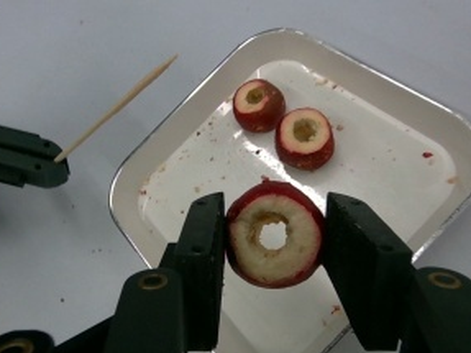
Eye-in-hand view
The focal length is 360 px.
**In this image, is the cored red fruit at pixel (274, 268) narrower than 0.4 in? Answer yes or no.**
no

**Depth estimate for the cored red fruit at pixel (274, 268), please.**
about 3.3 in

**Distance of the tray from the lens?**
about 6.7 in

